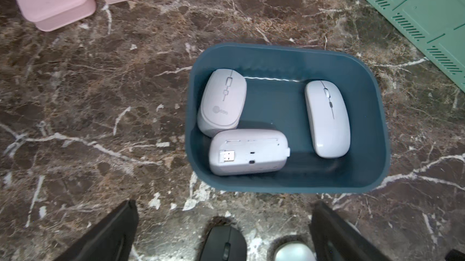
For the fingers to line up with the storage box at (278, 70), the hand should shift 0.09 metres to the right.
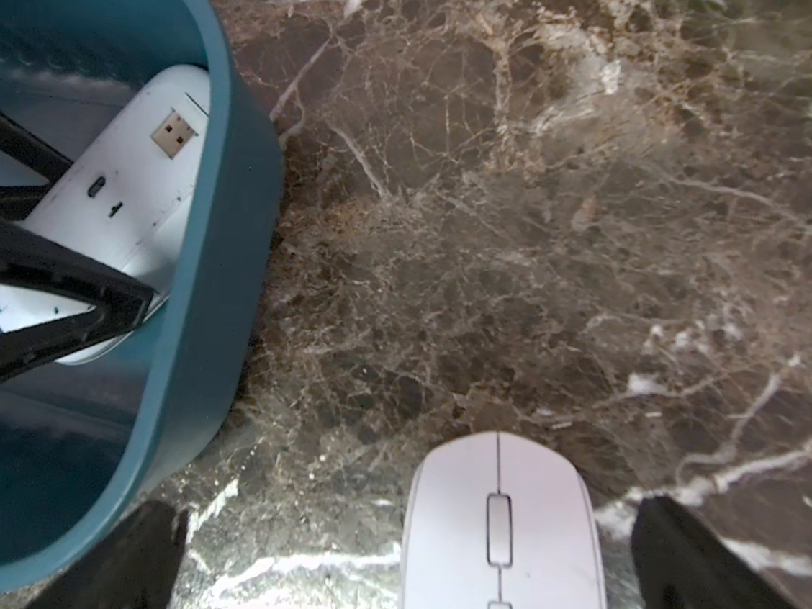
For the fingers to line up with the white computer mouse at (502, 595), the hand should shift 0.03 metres to the right.
